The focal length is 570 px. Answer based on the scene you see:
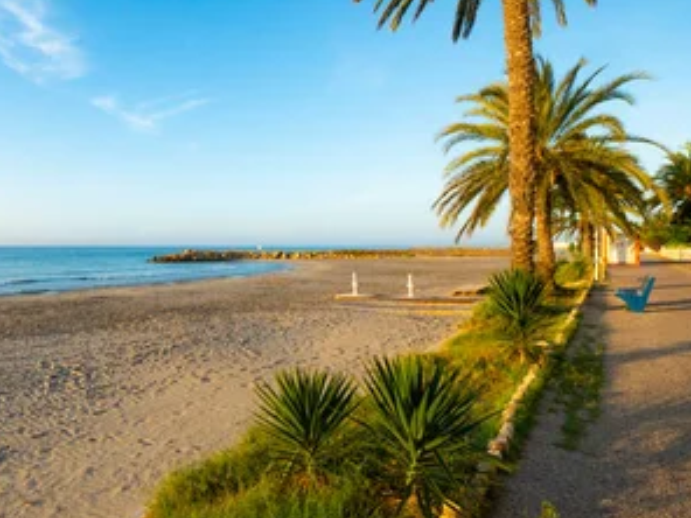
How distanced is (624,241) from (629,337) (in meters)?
43.2

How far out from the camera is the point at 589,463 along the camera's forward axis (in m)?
5.70

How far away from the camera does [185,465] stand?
20.2 feet

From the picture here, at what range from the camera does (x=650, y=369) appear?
9.60 metres

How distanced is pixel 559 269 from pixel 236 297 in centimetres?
1794

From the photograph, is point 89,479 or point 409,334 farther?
point 409,334

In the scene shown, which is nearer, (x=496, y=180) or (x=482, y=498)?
(x=482, y=498)

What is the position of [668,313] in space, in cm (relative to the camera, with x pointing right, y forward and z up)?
(763, 1643, -128)

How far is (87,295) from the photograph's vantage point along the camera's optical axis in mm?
27903

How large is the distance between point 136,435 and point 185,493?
2841 millimetres

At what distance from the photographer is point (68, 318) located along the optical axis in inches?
749

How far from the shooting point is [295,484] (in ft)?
15.6

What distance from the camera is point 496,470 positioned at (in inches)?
206

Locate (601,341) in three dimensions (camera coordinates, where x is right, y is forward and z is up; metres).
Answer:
(4.49, 12.07, -1.49)

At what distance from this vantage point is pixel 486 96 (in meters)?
20.8

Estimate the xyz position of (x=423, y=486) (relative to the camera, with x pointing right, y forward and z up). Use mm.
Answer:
(493, 4541, -1658)

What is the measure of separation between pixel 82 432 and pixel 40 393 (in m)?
2.61

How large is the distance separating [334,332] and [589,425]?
31.5 feet

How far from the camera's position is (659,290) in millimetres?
23840

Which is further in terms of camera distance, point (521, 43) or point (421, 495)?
point (521, 43)

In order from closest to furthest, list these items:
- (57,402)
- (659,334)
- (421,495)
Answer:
(421,495) → (57,402) → (659,334)

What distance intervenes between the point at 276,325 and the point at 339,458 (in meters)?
12.8

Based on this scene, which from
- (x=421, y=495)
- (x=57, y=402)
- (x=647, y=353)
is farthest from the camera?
(x=647, y=353)
